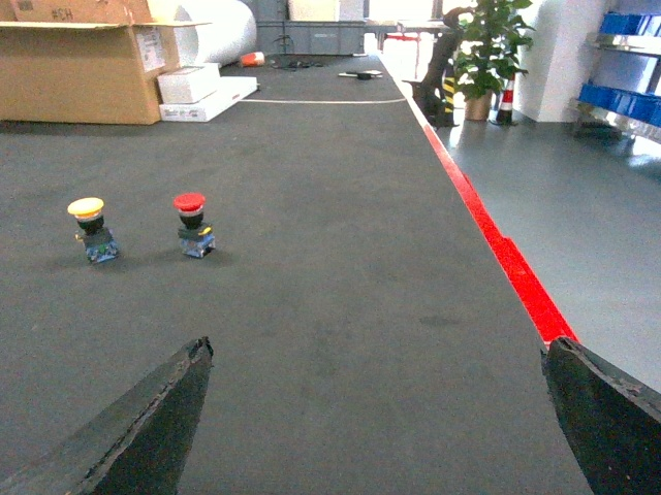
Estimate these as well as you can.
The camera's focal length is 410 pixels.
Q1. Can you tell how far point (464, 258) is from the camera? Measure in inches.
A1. 22 inches

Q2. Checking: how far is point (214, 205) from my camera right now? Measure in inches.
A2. 28 inches

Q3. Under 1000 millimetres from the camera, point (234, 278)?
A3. yep

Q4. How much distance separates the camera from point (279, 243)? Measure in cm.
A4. 59 centimetres

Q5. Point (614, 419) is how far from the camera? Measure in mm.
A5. 78 millimetres

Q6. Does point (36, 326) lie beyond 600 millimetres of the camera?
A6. nope

